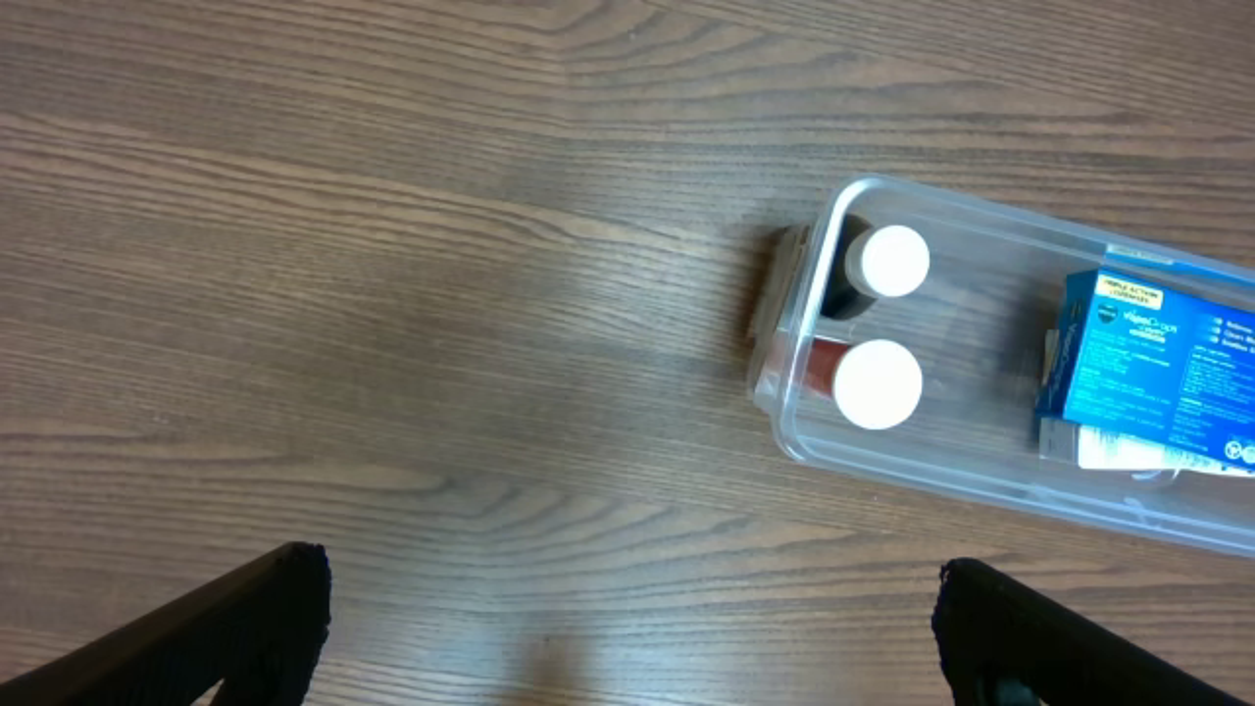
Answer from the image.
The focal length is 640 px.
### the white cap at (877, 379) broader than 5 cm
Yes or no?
no

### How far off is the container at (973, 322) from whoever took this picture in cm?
39.1 cm

